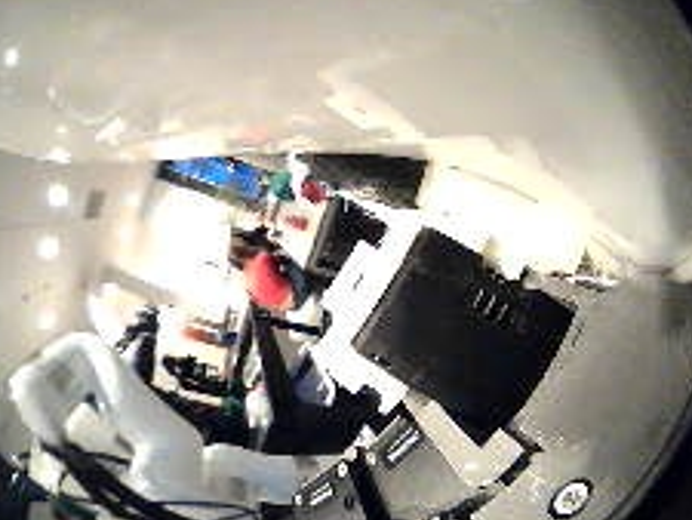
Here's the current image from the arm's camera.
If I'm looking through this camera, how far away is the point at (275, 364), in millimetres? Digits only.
805
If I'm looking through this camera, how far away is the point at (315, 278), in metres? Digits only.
2.053
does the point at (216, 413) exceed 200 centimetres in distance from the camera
Nope
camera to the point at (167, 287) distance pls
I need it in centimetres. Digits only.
433.0
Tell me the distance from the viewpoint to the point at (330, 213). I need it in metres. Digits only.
1.323
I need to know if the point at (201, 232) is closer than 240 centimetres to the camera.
Nope
